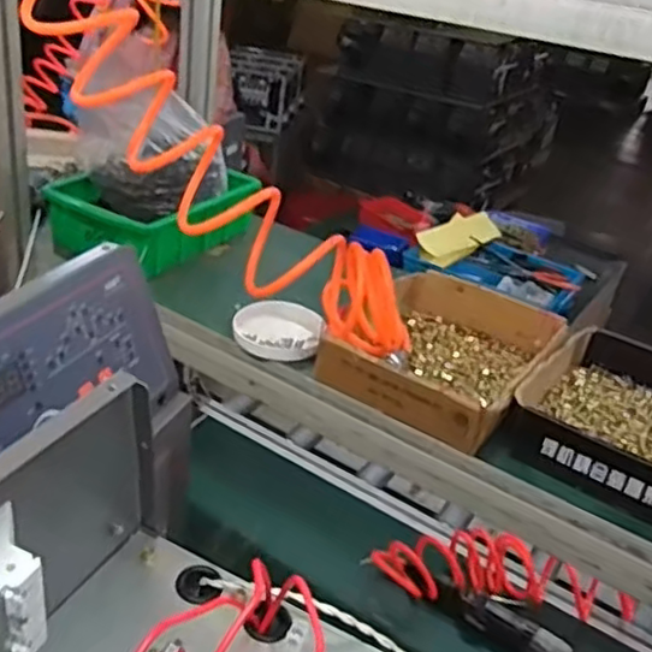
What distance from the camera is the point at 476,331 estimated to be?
2.806 feet

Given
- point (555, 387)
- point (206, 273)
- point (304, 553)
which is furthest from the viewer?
point (304, 553)

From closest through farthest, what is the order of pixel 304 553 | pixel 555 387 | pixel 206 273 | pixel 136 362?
pixel 136 362, pixel 555 387, pixel 206 273, pixel 304 553

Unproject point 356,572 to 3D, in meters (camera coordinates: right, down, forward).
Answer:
(0.044, 0.363, 1.101)

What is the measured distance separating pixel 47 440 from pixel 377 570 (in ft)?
2.629

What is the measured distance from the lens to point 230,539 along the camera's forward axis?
1074 mm

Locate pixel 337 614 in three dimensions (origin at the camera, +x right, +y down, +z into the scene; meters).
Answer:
(0.007, 0.176, 0.454)

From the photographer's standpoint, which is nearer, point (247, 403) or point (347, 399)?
point (347, 399)

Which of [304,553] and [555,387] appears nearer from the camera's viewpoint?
[555,387]

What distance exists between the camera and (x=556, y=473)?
0.650 meters

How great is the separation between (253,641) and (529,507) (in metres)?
0.303

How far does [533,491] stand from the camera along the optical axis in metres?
0.658

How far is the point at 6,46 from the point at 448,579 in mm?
867

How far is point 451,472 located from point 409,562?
15.40 inches

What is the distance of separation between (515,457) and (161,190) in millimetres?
517

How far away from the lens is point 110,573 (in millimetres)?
473

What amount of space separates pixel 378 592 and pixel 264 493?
23.5 cm

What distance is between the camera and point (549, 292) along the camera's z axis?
5.874 feet

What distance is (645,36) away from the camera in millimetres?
437

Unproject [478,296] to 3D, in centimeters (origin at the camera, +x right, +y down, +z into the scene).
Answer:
(17.2, -3.3, 85.8)

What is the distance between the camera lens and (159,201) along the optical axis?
2.959 feet

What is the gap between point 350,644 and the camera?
0.464m

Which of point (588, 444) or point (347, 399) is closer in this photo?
point (588, 444)
